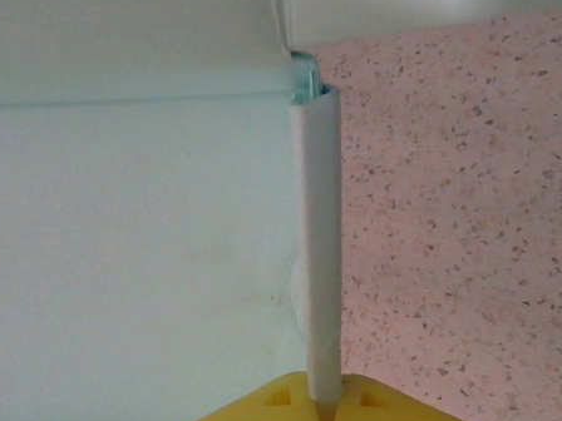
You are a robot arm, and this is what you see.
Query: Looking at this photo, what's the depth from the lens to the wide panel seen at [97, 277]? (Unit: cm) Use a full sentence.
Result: The estimated depth of the wide panel seen at [97, 277] from the camera is 12.5cm.
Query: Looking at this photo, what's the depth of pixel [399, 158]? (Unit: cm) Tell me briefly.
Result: The estimated depth of pixel [399, 158] from the camera is 22.8cm.
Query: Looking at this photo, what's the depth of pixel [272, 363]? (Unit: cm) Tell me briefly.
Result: The estimated depth of pixel [272, 363] from the camera is 12.3cm.
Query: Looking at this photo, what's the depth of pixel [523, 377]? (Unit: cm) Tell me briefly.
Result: The estimated depth of pixel [523, 377] from the camera is 18.4cm.
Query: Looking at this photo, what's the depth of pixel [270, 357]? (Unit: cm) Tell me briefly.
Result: The estimated depth of pixel [270, 357] from the camera is 12.2cm.
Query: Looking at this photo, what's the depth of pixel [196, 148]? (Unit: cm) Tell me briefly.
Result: The estimated depth of pixel [196, 148] from the camera is 11.2cm.
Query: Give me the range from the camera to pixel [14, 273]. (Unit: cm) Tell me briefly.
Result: Pixel [14, 273] sits 12.8cm from the camera.
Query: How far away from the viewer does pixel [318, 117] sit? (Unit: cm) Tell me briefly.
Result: The distance from the camera to pixel [318, 117] is 6.5cm.
